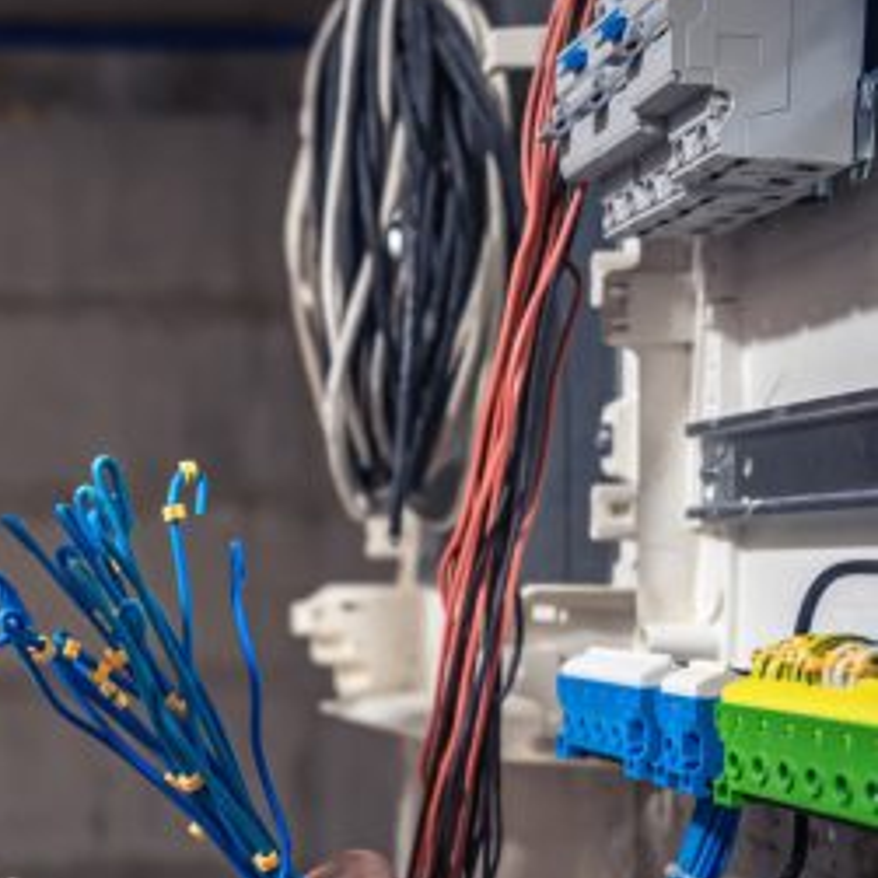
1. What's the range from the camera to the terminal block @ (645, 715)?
90.3 centimetres from the camera.
